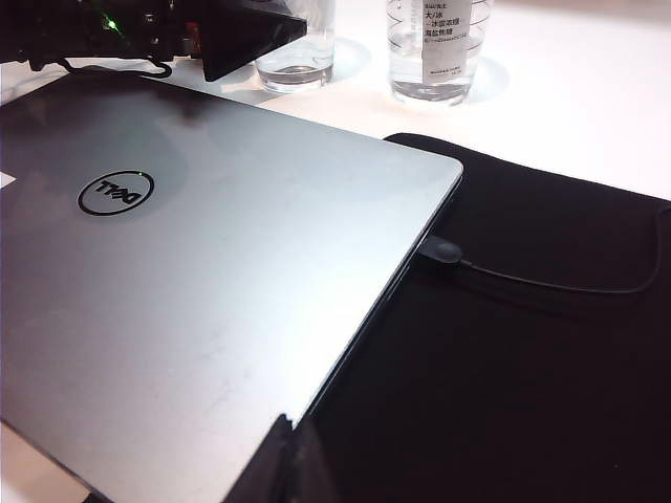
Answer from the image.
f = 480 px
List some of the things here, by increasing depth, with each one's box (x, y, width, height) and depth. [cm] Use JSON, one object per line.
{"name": "black desk mat", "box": [312, 134, 359, 369], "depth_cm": 19.4}
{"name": "silver Dell laptop", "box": [0, 76, 461, 427], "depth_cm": 22.2}
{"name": "black USB cable", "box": [417, 206, 254, 90], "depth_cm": 23.5}
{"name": "clear plastic cup", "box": [387, 0, 107, 104], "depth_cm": 33.2}
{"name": "clear plastic cup", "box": [256, 0, 80, 92], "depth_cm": 38.4}

